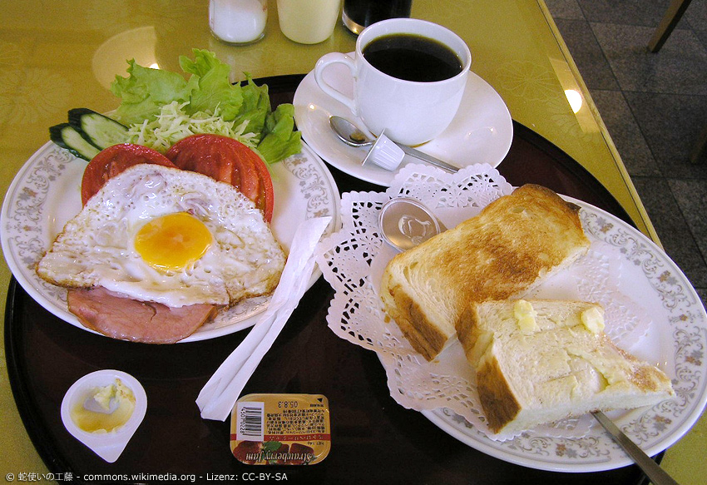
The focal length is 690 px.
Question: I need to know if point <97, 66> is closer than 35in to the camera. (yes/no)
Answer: Yes.

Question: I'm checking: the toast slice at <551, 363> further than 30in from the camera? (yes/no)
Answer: No.

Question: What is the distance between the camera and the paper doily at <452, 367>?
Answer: 14.7in.

